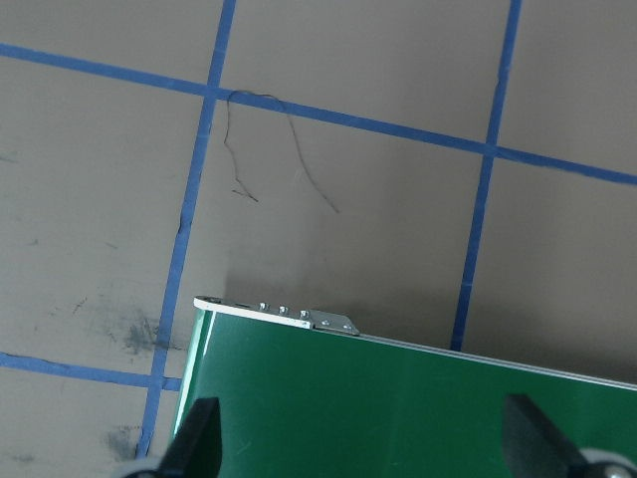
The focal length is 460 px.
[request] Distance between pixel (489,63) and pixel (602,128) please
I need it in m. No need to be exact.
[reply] Just about 0.12 meters.
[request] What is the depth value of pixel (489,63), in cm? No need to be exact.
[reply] Close to 40 centimeters.
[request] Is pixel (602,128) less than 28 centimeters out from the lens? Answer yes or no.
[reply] No.
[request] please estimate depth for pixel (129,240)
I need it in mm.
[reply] 374 millimeters from the camera.
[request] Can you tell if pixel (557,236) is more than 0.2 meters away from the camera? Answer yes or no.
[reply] Yes.
